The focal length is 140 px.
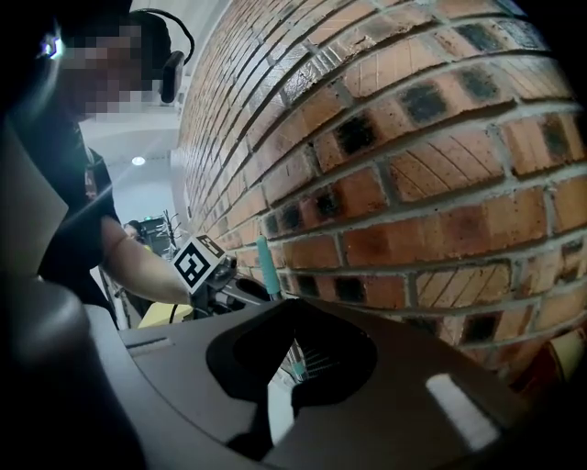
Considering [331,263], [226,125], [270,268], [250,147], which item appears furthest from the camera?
[226,125]

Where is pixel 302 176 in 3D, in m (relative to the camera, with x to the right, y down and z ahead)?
(0.010, -0.080, 0.187)

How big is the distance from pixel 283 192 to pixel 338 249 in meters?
0.123

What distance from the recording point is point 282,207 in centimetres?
22.9

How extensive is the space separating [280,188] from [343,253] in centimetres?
14.2

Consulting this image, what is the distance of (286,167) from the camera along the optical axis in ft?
0.664

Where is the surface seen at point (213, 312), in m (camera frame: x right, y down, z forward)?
(-0.144, 0.140, 0.204)

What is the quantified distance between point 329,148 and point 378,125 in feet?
0.199

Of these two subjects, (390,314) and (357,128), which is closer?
(357,128)

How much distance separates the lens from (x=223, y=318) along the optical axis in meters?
0.065

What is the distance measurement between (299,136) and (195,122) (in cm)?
80.2

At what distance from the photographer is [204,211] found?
61.8 cm

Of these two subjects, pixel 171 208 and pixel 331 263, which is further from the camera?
pixel 171 208

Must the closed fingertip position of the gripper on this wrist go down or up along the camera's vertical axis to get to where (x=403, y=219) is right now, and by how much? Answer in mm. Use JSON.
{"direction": "up", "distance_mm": 66}

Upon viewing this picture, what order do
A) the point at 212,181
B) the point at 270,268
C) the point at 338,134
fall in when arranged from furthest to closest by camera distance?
the point at 212,181, the point at 270,268, the point at 338,134

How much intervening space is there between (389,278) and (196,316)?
0.998 feet

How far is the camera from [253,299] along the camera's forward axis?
205mm

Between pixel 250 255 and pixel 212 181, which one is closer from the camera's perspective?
pixel 250 255

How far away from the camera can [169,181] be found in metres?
2.297

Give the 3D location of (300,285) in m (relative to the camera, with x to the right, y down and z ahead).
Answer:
(0.010, 0.096, 0.247)

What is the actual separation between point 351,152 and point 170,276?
0.354 meters

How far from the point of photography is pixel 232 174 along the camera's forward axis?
0.329 metres

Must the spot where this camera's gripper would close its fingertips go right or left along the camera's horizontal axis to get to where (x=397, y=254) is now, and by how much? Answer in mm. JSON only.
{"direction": "right", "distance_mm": 116}

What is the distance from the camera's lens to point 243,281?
252 mm

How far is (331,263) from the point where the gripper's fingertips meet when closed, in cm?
10.2

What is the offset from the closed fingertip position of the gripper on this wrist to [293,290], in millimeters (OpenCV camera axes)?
(3, 63, 160)

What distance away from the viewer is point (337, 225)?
0.555 ft
